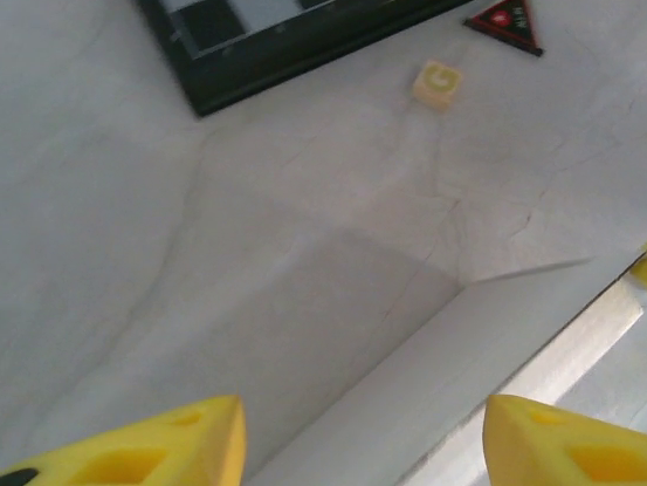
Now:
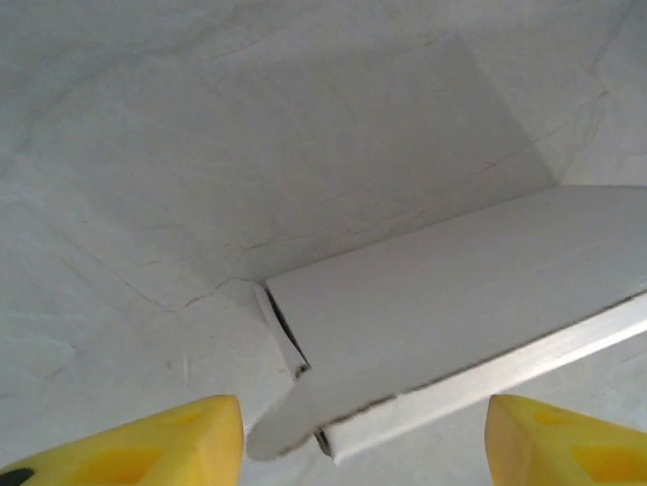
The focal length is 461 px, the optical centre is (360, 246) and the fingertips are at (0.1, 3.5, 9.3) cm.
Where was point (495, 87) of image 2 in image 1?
[357, 253]
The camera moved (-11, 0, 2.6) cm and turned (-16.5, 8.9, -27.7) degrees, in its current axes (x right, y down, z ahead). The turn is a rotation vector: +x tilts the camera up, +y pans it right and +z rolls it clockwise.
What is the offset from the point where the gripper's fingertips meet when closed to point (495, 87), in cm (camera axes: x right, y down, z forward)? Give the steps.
Same point in image 1: (357, 253)
Lens distortion: small
Without the rotation = (357, 253) rotated by (16.5, -8.9, 27.7) degrees = (315, 101)
Disparity in x = 315 - 495 = -180 px
Pixels from centre = 315 - 360 = -45 px
Depth = (focal length * move right - pixels from centre * move ahead) / disparity = (461 * (-11) - (-45) * 2.6) / (-180) = (-5071 - (-117)) / (-180) = -4954 / (-180) = 27.5 cm
Right of the camera = (x - centre x) * depth / focal length = (495 - 360) * 27.5 / 461 = 8.1 cm
Down from the camera = (y - centre y) * depth / focal length = (87 - 246) * 27.5 / 461 = -9.5 cm
From the fingertips = (right, down, depth) - fingertips = (8.1, -9.5, 27.5) - (0.1, 3.5, 9.3) = (8.0, -13.0, 18.2) cm
If I closed now, would that point be between the fingertips? no
